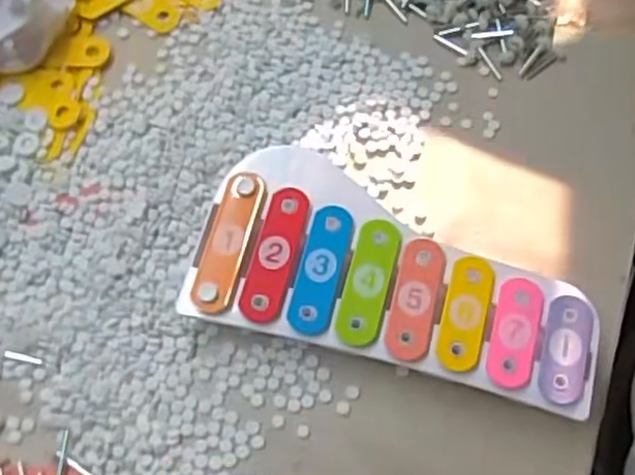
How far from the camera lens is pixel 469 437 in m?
0.38

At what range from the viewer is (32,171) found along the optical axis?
43.5 cm

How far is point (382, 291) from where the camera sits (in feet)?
1.21

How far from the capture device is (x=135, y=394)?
0.39 m

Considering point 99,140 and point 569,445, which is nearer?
point 569,445

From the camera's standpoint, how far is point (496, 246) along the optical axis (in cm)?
41.8

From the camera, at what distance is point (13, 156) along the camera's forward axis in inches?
17.12

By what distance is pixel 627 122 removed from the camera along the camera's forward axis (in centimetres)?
44.4

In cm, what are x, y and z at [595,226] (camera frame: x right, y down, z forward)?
(17.1, -0.7, 41.9)

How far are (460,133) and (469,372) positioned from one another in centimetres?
16.5

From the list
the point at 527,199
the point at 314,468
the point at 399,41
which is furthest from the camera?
the point at 399,41

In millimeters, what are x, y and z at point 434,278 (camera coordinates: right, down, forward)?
(65, 23, 374)

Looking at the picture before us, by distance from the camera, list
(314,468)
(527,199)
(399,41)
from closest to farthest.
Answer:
(314,468) < (527,199) < (399,41)

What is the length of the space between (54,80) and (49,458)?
9.66 inches

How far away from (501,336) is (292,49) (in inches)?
9.54

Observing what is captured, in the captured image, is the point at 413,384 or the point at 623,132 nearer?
the point at 413,384

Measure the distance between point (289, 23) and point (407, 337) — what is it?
246 mm

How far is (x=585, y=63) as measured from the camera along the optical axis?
46.3 centimetres

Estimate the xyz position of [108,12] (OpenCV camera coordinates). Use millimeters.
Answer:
(-150, -161, 485)

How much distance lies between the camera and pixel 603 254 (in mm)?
411

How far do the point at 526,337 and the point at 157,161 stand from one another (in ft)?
0.82

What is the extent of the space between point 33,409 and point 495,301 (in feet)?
0.88

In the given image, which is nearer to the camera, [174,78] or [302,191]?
[302,191]
